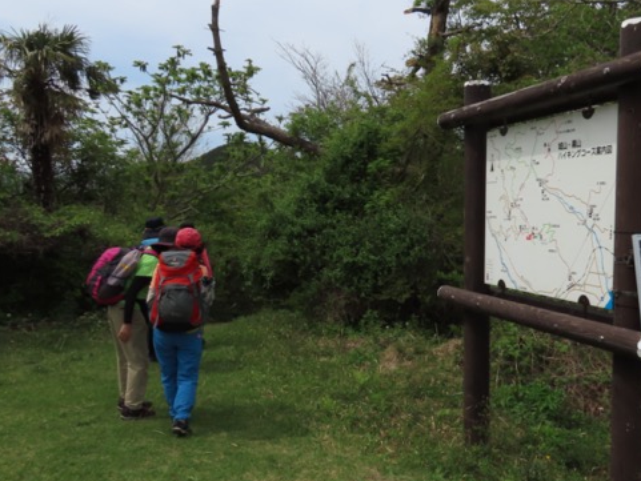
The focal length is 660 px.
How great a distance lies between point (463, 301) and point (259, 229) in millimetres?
6983

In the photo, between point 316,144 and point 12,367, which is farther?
point 316,144

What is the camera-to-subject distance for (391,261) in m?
9.50

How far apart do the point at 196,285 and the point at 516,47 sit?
679 centimetres

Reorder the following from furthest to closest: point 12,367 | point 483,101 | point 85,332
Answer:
point 85,332 > point 12,367 > point 483,101

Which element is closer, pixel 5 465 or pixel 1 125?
pixel 5 465

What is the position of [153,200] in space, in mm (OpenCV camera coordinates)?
(-3271, -787, 13693)

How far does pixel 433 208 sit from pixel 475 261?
196 inches

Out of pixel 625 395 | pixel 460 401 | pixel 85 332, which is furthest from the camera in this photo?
pixel 85 332

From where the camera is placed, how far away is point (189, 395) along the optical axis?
5.67 metres

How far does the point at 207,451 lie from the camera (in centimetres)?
527

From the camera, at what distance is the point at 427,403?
6.09m

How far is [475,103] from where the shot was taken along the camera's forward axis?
5.01 metres

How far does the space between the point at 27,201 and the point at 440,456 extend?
997cm

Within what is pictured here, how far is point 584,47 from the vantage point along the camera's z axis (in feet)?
25.2

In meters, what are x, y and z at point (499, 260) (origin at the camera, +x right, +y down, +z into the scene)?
(1.30, 0.14, 4.69)

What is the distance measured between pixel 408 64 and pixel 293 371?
25.8 ft

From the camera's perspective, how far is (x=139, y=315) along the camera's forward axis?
607 centimetres

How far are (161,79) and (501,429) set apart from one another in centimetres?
1067

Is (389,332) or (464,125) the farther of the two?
(389,332)

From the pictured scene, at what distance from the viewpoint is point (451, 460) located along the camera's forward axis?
4.74 m

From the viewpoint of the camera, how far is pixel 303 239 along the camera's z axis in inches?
424

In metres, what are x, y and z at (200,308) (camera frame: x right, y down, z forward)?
(-0.99, 0.57, 5.67)
